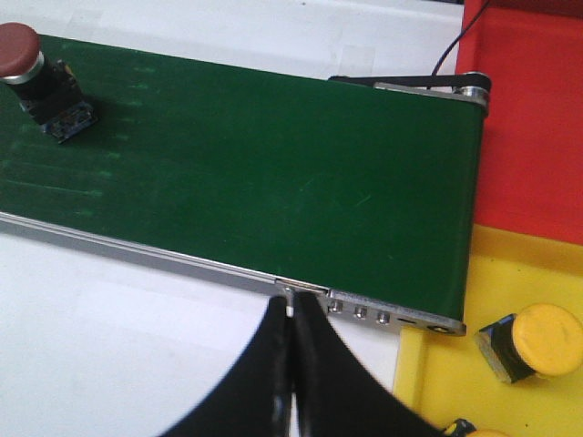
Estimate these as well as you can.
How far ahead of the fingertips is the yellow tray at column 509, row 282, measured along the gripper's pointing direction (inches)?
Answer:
7.5 in
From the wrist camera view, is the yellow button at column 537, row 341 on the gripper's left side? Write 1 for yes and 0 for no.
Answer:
0
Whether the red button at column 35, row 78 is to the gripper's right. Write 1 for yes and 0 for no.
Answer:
0
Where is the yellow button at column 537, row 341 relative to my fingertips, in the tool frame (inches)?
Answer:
right by 5.1 in; down by 3.2 in; forward by 4.1 in
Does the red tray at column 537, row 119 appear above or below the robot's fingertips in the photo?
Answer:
above
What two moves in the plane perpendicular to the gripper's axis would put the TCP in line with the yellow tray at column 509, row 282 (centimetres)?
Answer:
right by 15.6 cm; down by 9.5 cm
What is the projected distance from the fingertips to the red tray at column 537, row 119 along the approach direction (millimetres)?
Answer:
284 mm
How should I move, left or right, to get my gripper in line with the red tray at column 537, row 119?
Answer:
right
